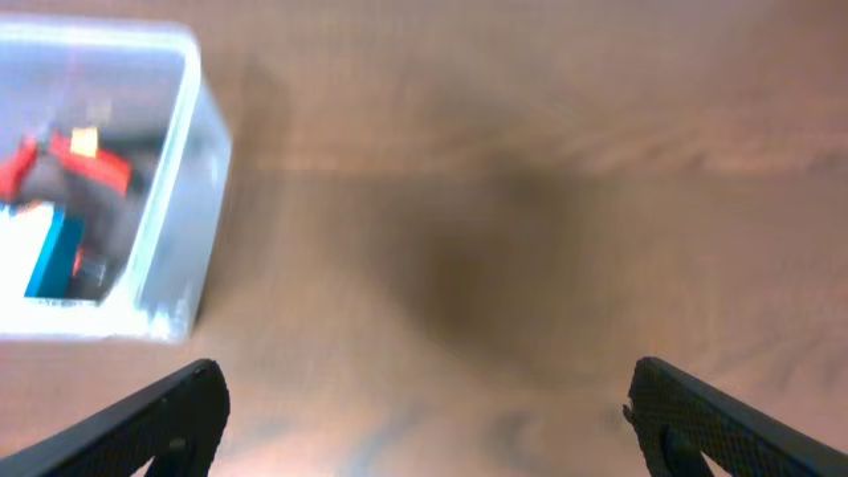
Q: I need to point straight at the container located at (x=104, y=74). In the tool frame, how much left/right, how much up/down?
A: You'd move 23.0 centimeters left and 5.0 centimeters up.
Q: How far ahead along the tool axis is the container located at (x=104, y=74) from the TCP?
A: Something like 25.5 centimeters.
